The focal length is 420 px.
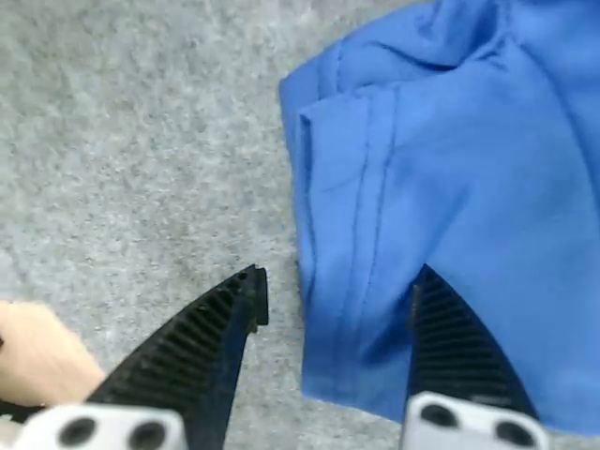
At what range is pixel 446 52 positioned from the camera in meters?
0.099

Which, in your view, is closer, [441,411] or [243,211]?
[441,411]

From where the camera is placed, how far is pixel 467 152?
0.348 feet

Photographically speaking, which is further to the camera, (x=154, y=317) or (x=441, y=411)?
(x=154, y=317)

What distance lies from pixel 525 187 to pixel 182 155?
0.090 metres

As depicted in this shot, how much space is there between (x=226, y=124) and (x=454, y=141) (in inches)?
2.31

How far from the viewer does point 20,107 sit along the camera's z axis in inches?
4.54

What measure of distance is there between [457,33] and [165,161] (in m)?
0.081

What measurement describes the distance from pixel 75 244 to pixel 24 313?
42 millimetres

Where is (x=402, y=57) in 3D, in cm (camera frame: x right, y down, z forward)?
(2.5, -3.8, 10.0)

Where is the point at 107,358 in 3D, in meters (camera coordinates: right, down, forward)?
(-0.071, 0.053, 0.162)

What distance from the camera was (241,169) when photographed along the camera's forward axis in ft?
0.393

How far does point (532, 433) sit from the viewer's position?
0.230 feet

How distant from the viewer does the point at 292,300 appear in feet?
0.464

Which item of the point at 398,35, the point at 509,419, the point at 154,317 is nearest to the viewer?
the point at 509,419

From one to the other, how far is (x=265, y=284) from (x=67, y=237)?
6.5 centimetres

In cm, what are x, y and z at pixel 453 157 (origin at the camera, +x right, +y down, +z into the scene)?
(3.9, -1.5, 10.6)

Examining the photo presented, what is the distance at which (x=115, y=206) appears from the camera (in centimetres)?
12.9

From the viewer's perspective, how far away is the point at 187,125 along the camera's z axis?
11.5 centimetres

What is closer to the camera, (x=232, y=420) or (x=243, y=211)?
(x=243, y=211)

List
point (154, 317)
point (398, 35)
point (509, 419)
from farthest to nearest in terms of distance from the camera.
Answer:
point (154, 317) > point (398, 35) > point (509, 419)

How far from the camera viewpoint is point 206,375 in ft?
0.291

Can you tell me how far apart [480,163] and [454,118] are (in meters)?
0.013
